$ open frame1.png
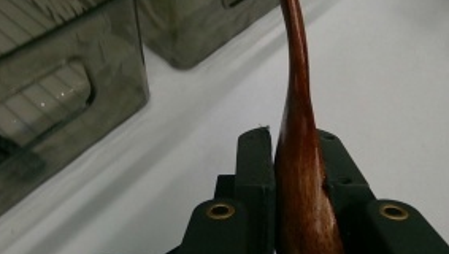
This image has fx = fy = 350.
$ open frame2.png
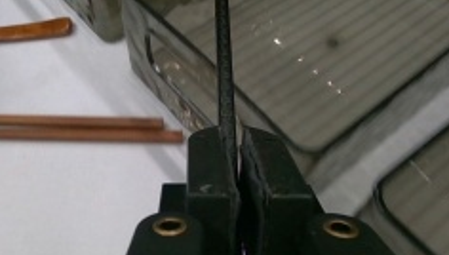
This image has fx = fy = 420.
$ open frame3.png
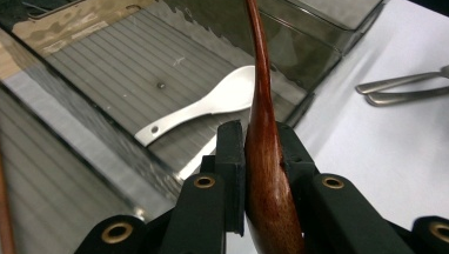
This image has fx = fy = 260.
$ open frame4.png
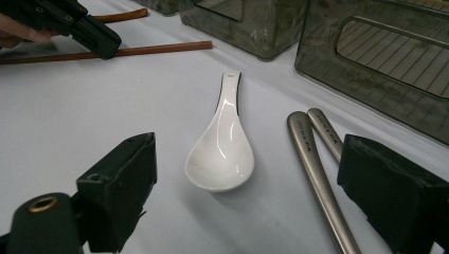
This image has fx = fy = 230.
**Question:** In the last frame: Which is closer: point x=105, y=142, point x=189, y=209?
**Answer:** point x=189, y=209

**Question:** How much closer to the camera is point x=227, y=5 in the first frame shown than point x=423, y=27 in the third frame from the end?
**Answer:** 109 millimetres

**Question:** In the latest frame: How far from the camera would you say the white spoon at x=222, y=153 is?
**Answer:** 158 millimetres

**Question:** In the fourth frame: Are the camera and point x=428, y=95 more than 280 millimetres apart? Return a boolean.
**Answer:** false

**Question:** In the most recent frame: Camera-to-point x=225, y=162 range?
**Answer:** 155 millimetres

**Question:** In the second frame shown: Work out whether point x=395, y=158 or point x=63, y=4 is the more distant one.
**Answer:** point x=63, y=4

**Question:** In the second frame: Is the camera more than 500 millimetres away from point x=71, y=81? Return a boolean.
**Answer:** false

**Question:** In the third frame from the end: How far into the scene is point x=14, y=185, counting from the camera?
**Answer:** 232 millimetres

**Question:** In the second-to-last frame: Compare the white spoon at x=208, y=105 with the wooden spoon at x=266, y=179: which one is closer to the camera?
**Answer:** the wooden spoon

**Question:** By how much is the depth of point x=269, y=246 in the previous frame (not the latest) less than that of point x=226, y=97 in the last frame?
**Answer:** 115 millimetres

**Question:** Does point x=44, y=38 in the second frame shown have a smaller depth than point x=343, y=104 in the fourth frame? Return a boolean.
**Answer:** false

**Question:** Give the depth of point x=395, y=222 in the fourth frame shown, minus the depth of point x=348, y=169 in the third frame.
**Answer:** -158 millimetres

